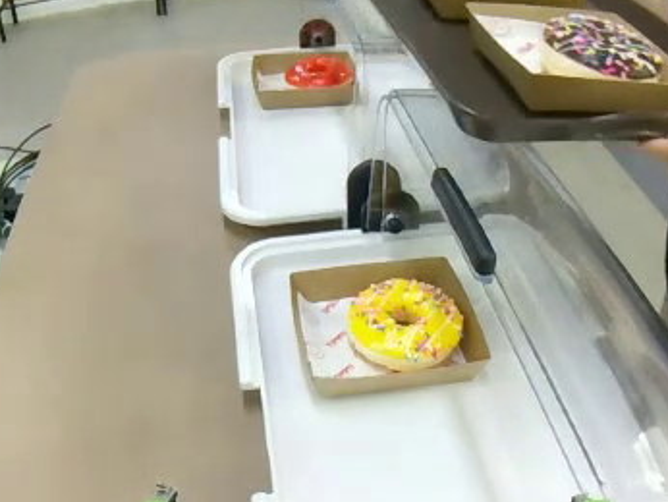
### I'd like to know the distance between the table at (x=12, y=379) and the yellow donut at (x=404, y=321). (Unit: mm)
around 342 millimetres

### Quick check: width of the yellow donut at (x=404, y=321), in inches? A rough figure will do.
around 4 inches

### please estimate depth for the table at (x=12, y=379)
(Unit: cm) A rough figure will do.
around 57 centimetres

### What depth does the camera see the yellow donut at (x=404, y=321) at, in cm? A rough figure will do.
around 57 centimetres

